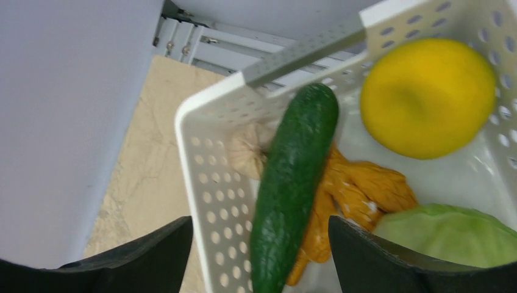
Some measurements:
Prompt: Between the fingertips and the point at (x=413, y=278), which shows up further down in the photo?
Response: The point at (x=413, y=278).

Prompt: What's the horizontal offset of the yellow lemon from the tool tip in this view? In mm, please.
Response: 94 millimetres right.

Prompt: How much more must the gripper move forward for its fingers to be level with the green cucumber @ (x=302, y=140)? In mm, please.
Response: Roughly 56 millimetres.

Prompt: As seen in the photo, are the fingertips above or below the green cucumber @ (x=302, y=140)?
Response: Below.

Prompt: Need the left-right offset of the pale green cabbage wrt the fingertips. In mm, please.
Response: 98 millimetres right.

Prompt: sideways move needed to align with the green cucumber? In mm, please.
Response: 30 millimetres right.

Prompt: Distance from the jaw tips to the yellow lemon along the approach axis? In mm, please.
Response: Roughly 43 millimetres.

